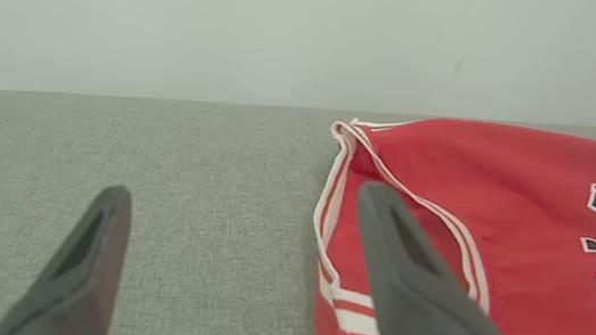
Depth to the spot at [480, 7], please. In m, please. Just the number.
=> 0.633
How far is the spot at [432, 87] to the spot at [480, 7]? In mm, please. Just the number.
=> 98
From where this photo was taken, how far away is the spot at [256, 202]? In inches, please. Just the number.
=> 12.8
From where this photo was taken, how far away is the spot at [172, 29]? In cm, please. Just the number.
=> 60.2
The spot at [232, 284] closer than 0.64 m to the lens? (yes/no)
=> Yes.
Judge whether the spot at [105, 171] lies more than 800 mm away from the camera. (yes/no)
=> No.
